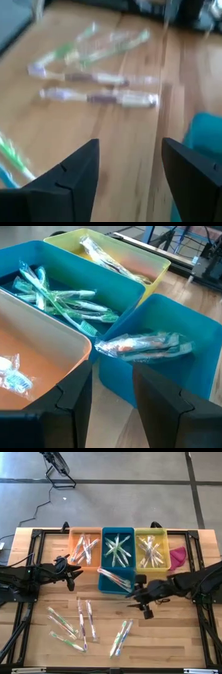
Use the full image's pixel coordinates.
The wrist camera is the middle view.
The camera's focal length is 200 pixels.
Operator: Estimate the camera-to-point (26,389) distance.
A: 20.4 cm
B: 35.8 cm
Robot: A
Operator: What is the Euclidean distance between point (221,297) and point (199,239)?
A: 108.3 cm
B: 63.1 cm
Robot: A
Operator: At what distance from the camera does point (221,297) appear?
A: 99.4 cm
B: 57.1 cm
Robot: B
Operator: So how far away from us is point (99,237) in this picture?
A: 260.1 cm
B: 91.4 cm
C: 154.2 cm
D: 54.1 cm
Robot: D
